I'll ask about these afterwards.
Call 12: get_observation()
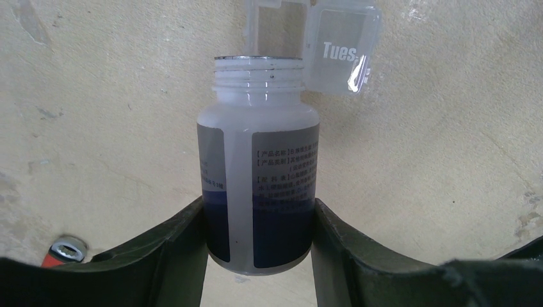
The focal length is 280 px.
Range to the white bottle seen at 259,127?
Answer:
3.5 inches
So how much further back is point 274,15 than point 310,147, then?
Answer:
1.4 inches
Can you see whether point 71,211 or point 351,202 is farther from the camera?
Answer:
point 71,211
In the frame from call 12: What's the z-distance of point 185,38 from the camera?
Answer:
5.8 inches
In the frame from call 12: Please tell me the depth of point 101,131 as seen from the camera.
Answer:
7.6 inches
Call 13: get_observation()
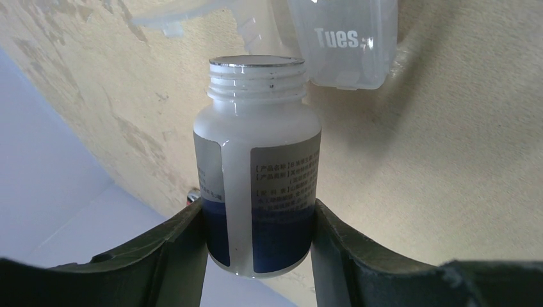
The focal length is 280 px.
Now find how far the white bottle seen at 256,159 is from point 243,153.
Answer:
0.2 inches
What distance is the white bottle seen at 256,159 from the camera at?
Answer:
3.6 inches
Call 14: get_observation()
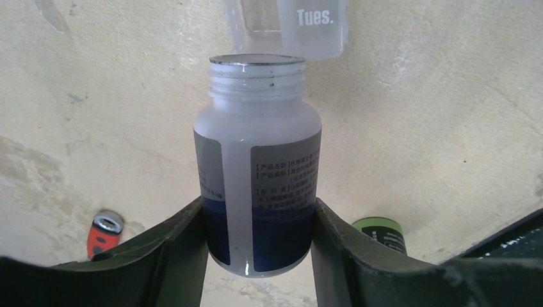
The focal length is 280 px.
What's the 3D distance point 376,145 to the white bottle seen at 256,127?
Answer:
5.3 inches
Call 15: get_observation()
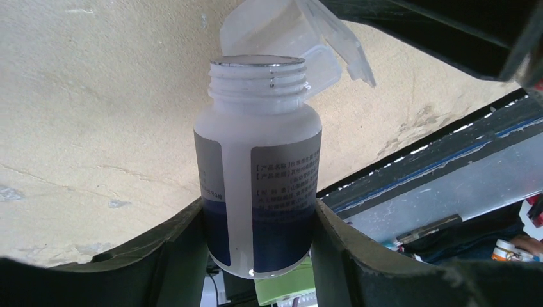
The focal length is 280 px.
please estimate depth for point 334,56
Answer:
6.4 inches
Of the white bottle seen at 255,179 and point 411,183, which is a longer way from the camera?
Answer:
point 411,183
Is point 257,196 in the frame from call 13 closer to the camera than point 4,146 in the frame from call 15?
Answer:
yes
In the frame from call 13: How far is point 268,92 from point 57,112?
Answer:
22.1 inches
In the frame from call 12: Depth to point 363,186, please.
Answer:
7.9 inches
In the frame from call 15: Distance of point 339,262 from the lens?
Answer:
3.2 inches
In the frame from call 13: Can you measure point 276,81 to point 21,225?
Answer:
28.7 inches
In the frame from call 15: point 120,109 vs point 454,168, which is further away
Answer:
point 454,168
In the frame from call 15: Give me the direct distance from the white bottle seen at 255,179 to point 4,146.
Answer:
6.4 inches
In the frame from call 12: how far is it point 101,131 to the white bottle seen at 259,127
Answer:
6.2 inches
